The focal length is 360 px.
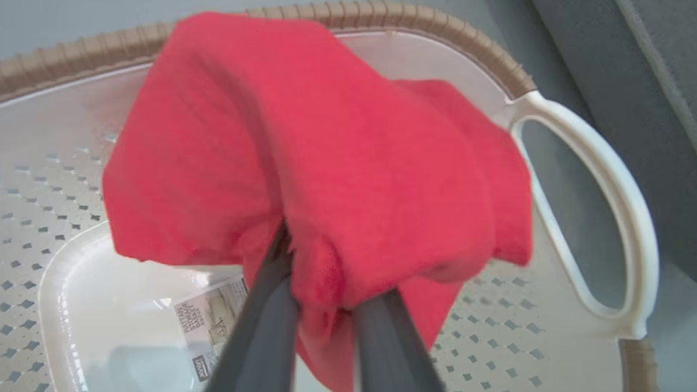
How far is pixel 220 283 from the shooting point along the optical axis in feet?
0.836

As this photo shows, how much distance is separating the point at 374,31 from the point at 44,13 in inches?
11.20

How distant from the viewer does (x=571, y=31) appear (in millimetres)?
328

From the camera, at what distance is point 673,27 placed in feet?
0.834

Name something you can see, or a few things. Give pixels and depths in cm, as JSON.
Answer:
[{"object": "basket", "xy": [28, 60], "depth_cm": 9.8}, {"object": "paper label", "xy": [211, 324], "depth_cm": 25.0}]

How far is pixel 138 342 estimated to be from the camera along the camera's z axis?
0.231m

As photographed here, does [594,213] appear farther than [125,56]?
Yes

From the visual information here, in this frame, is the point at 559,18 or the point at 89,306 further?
the point at 559,18

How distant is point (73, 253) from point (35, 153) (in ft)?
0.334

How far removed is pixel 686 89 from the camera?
26.2cm

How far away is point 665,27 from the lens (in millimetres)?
258

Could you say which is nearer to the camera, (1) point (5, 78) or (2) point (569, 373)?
(1) point (5, 78)

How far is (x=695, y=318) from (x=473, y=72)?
43.8cm

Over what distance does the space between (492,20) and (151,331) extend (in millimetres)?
440

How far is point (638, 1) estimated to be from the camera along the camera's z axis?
0.266 metres

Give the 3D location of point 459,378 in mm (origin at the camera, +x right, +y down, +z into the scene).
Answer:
(75, 123, 251)

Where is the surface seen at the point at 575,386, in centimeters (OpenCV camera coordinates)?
(11.3, 9.5, 18.7)

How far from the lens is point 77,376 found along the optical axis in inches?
8.11
